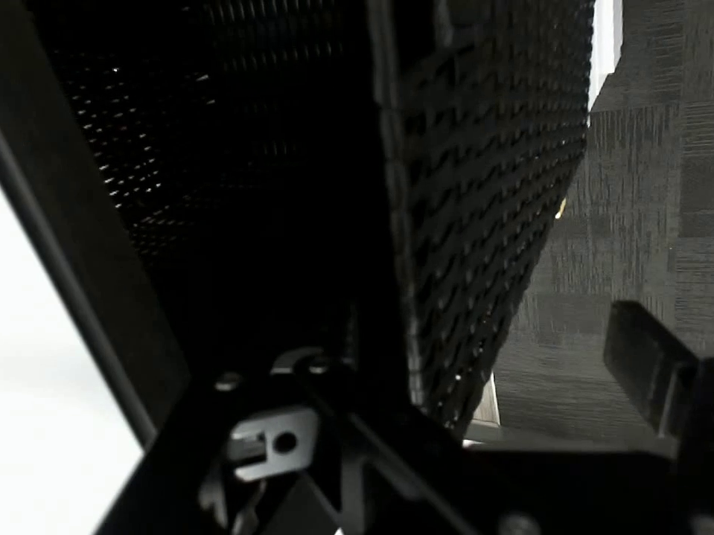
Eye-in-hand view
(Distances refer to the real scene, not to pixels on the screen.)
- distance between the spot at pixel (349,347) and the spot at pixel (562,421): 5.5 ft
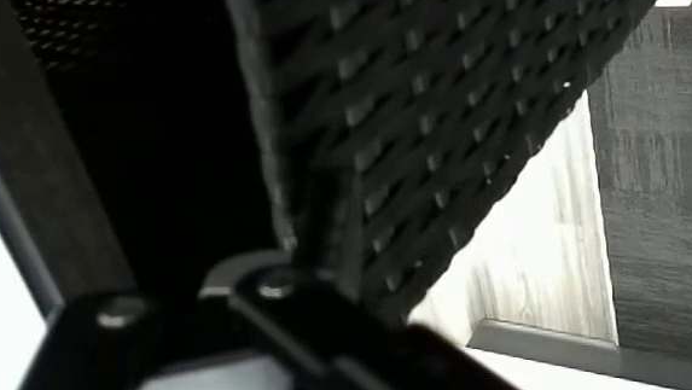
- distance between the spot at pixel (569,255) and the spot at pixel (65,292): 5.3 ft
